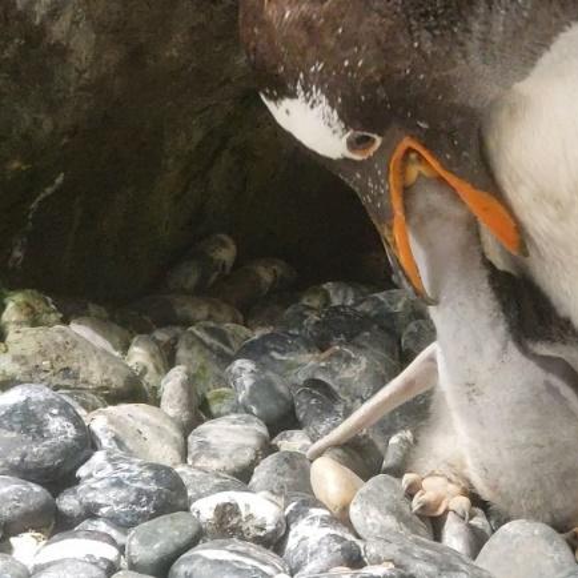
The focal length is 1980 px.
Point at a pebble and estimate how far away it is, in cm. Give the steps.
Location: (124, 490)
Endpoints: (57, 497), (187, 490)
Apparent size = sqrt((187 - 57)^2 + (497 - 490)^2) = 130 px
Physical size: about 6.4 cm
Distance = focal length * physical size / apparent size = 1980 * 6.4 / 130 = 97.5 cm
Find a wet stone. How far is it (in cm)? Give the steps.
Location: (139, 433)
Endpoints: (87, 418), (185, 448)
Apparent size = sqrt((185 - 87)^2 + (448 - 418)^2) = 102 px
Physical size: about 5.5 cm
Distance = focal length * physical size / apparent size = 1980 * 5.5 / 102 = 106.8 cm
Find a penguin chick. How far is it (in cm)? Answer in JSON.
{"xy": [516, 402], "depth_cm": 101.2}
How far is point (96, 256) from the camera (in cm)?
124.7
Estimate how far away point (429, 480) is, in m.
1.056
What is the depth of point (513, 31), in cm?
87.8
